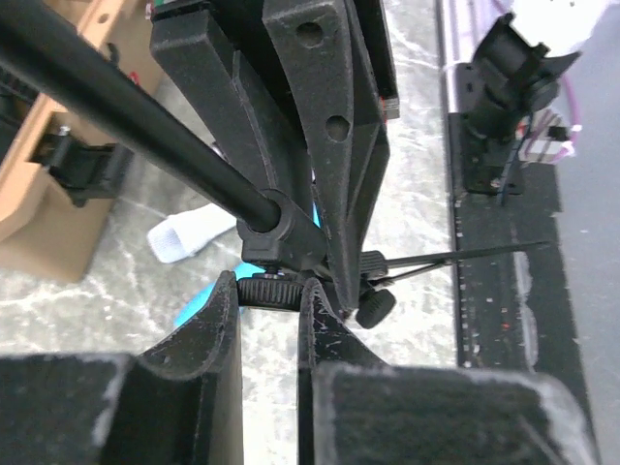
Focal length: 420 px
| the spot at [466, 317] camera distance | 443 mm |
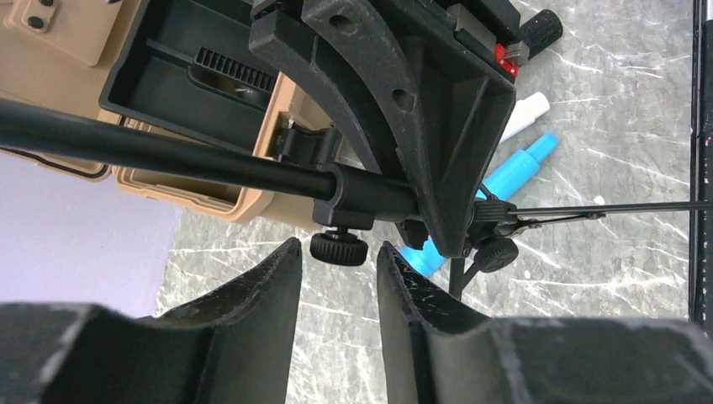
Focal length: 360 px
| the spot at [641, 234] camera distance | 354 mm |
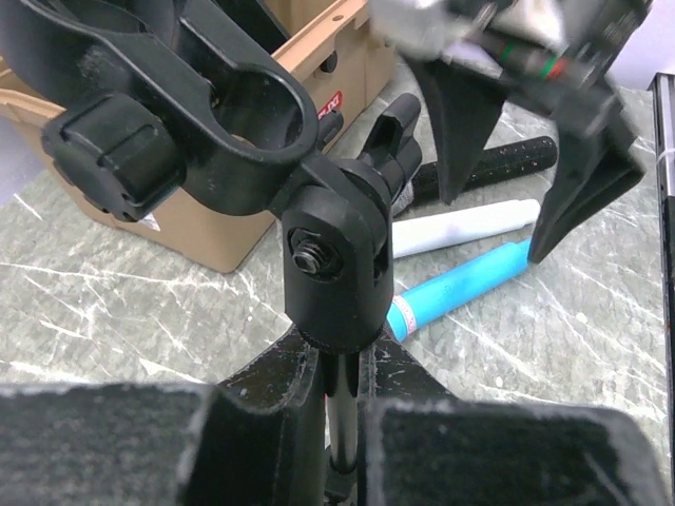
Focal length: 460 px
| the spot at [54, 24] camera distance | 68 mm |
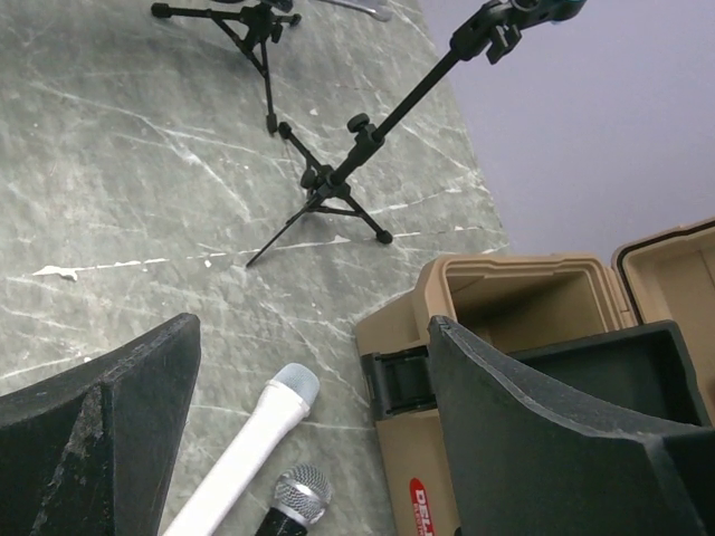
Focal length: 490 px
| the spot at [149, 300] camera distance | 445 mm |
